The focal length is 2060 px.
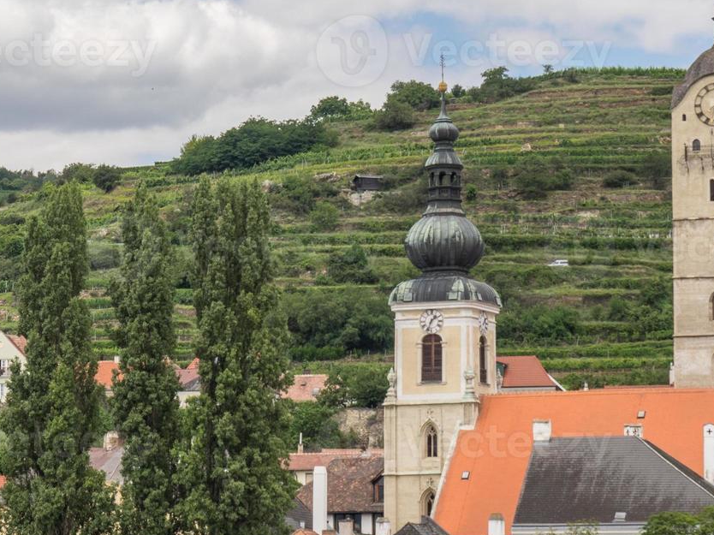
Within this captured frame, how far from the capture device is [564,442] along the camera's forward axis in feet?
221

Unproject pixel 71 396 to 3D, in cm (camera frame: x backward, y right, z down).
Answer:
(-5234, -726, 329)

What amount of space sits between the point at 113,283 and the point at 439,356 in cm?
2232

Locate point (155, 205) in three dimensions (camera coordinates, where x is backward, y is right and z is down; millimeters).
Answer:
(-54966, -5380, -1645)

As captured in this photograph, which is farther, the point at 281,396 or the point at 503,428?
the point at 503,428

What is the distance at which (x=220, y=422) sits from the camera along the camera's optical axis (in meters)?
51.3

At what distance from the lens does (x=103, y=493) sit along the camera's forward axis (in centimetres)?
5175

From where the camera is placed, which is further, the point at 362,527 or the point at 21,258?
the point at 362,527

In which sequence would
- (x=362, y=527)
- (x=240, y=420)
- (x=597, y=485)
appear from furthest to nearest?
(x=362, y=527) > (x=597, y=485) > (x=240, y=420)

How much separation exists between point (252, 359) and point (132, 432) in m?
3.55

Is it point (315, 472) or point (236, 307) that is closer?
point (236, 307)

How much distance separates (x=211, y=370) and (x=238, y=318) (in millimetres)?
1478

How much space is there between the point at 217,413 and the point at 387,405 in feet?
73.6

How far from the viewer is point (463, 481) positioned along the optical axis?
70383mm

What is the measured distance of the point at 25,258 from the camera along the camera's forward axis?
5375 cm

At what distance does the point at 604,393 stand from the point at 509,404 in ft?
11.1

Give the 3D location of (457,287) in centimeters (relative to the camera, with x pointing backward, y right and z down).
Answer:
(-7340, 358, 70)

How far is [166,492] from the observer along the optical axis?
51.6 metres

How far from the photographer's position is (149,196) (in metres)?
55.0

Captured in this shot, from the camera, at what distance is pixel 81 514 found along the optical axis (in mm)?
51742

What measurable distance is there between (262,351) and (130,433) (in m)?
3.92

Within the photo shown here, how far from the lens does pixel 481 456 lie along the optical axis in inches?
2813

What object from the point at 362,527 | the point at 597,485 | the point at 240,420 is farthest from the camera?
the point at 362,527
